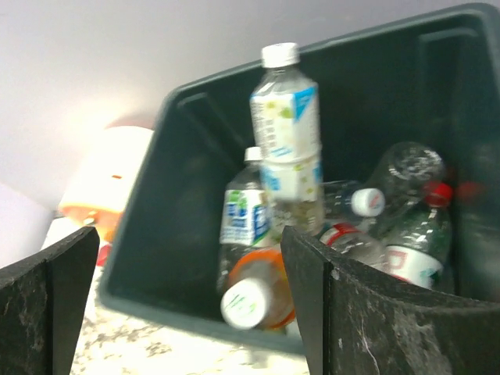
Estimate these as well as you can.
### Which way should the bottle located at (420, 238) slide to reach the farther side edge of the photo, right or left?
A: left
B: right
A

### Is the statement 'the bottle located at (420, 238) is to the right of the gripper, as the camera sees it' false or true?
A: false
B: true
B

